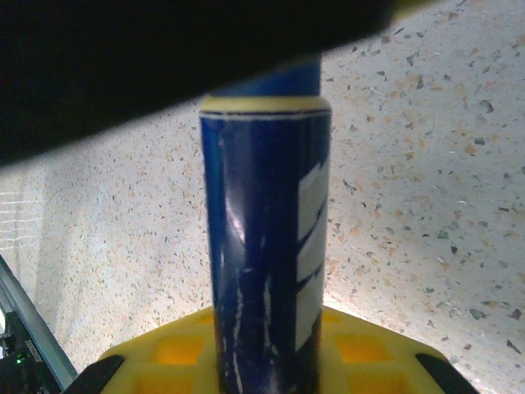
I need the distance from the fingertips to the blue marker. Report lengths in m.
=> 0.055 metres.
